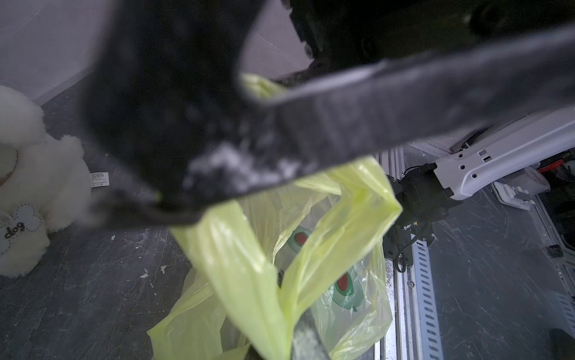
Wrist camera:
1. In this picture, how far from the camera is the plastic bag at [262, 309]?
Its depth is about 5.8 centimetres.
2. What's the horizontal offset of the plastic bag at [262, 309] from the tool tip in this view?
Probably 0.7 centimetres left.
